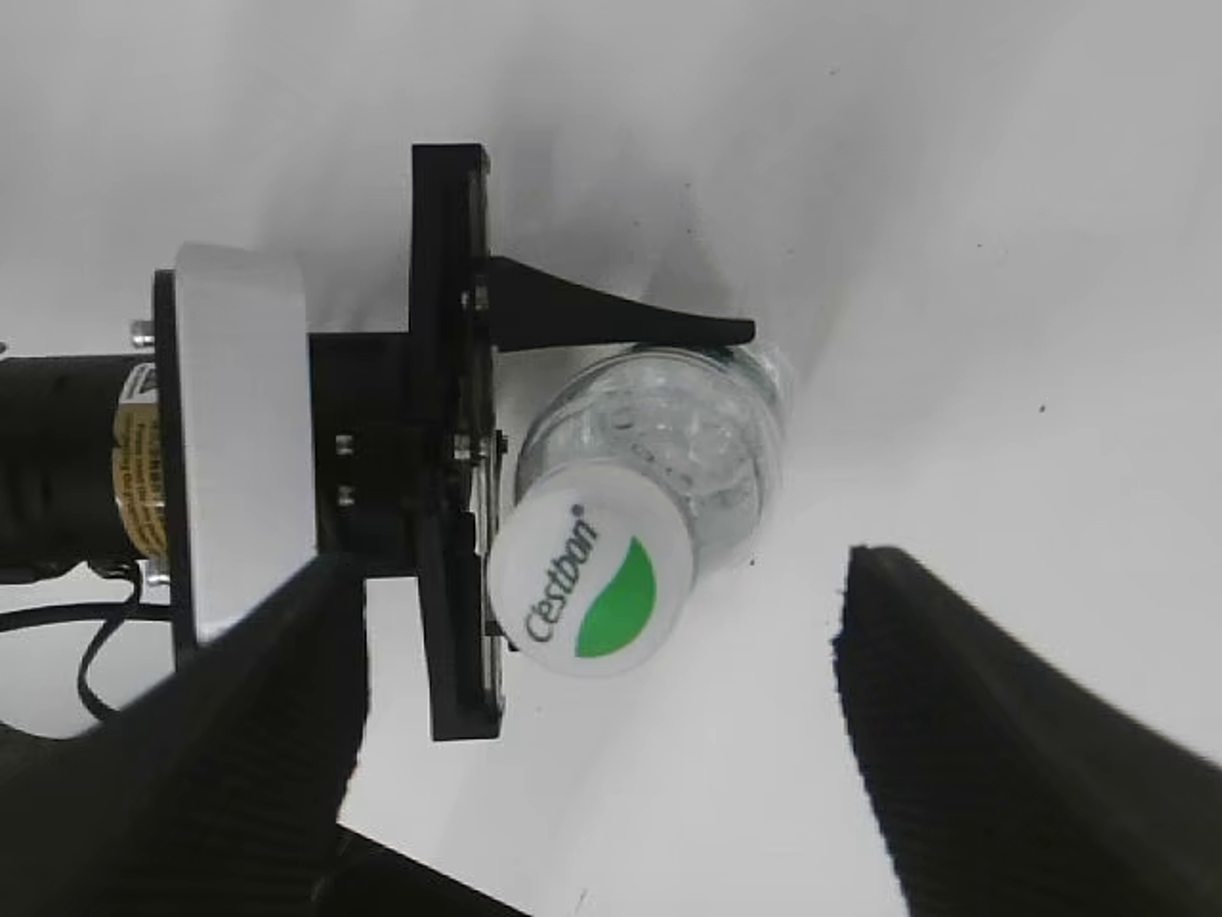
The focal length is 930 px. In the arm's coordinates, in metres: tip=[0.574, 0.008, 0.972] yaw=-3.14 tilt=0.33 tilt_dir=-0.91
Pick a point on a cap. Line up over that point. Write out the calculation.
Cap: pixel (577, 575)
Where the gripper would land: (634, 567)
Gap right in the image ≈ -0.009 m
Gap up in the image ≈ -0.001 m
Image right, in the arm's axes = (cos(yaw), sin(yaw)) = (cos(-3.14), sin(-3.14)) = (-1.000, -0.002)
Image up, in the arm's axes = (-sin(yaw), cos(yaw)) = (0.002, -1.000)
Move = gap right × image right + gap up × image up = -0.009 × (-1.000, -0.002) + (-0.001) × (0.002, -1.000) = (0.009, 0.001) m
Target = tip + move = (0.574, 0.008) + (0.009, 0.001) = (0.583, 0.009) m
Length of the move = √(0.009² + 0.001²) = 0.009 m
Lined up already (within 0.02 m)? 0.009 < 0.02, so yes
